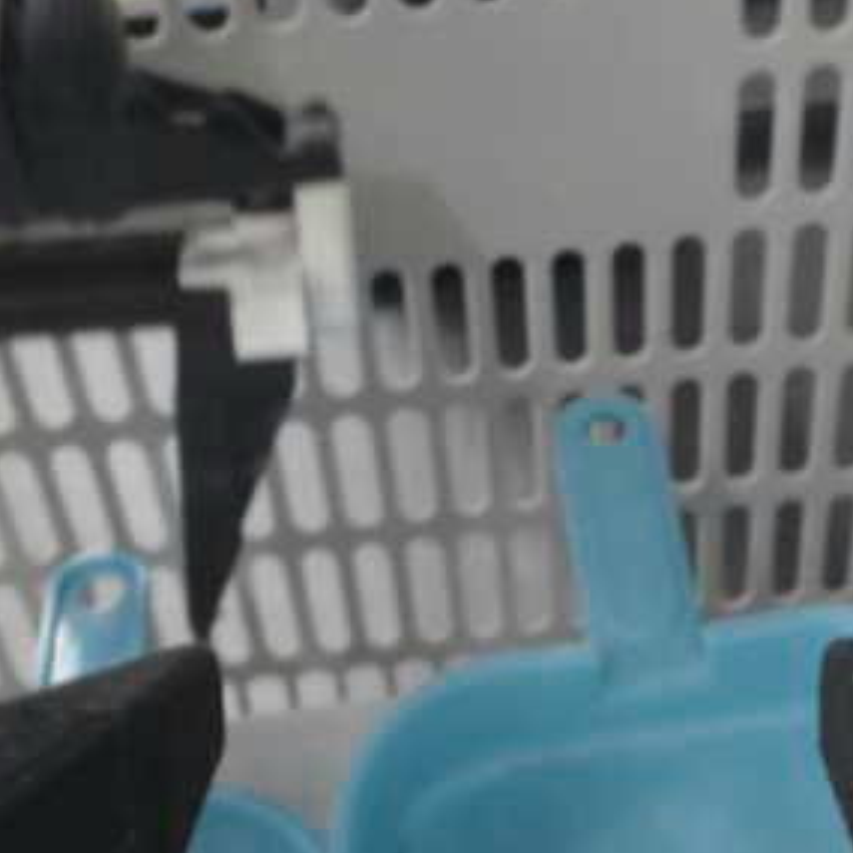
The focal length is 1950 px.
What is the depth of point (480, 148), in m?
0.466
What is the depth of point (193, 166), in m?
0.349
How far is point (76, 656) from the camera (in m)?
0.449
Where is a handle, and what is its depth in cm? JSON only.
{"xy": [618, 498], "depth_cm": 43.8}
